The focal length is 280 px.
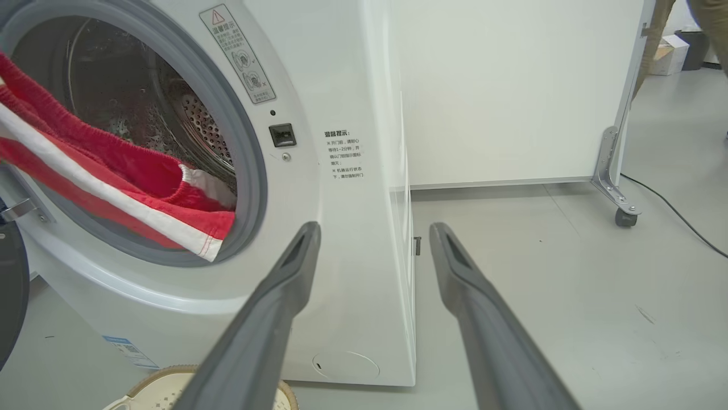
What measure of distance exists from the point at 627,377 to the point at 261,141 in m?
0.614

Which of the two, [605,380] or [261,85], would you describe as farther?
[605,380]

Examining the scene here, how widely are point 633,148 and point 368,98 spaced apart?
1370mm

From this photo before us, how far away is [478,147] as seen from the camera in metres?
0.799

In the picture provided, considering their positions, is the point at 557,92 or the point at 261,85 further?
the point at 557,92

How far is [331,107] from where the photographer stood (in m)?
0.211

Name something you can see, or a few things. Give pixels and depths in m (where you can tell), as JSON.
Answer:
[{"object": "caster", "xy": [622, 216], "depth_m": 0.682}, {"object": "black cable", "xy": [685, 221]}]

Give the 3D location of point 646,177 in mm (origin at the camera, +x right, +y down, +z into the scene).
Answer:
(912, -159, 859)

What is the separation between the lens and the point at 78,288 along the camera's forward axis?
0.407 meters

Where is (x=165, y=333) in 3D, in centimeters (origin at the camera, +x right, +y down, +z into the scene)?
(-31.0, 16.7, 43.3)

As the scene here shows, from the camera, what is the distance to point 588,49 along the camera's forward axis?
636 mm

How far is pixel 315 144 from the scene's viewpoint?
0.749 feet

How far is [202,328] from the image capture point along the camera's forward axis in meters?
0.407

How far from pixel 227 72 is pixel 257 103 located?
0.032m

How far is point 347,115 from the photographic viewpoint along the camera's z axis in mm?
213

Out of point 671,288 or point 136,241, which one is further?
point 671,288

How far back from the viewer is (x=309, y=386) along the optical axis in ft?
1.602

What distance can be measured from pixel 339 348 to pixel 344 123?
1.022 feet
